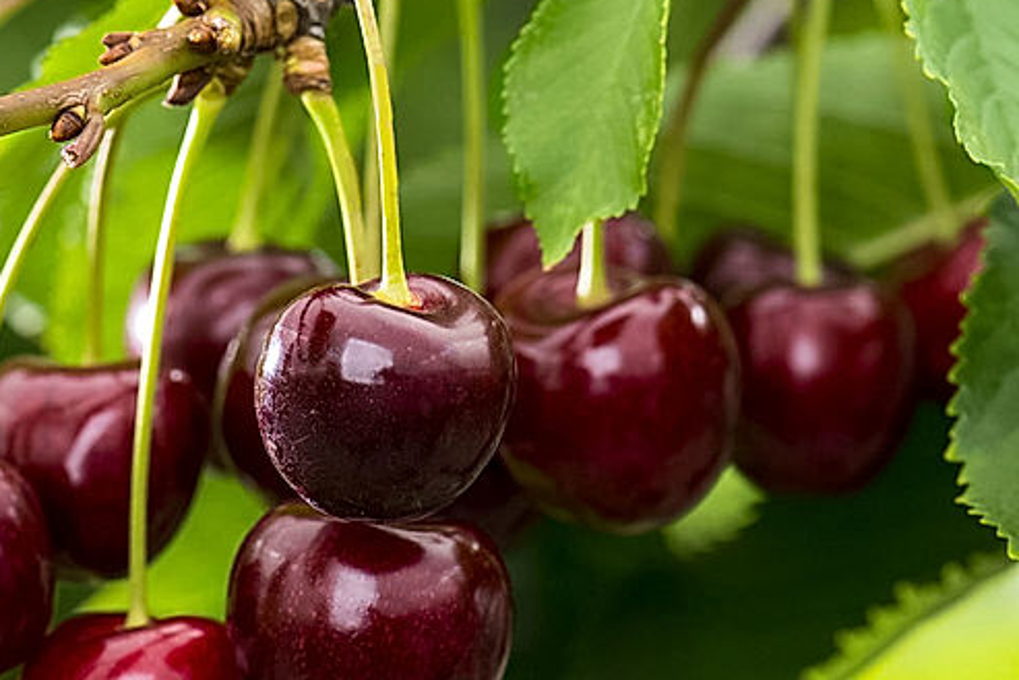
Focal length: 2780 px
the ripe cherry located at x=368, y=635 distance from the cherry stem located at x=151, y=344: 4 centimeters.
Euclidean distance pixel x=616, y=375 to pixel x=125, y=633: 5 centimeters.
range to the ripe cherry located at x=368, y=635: 24 centimeters.
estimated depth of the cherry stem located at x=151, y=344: 26 centimeters.
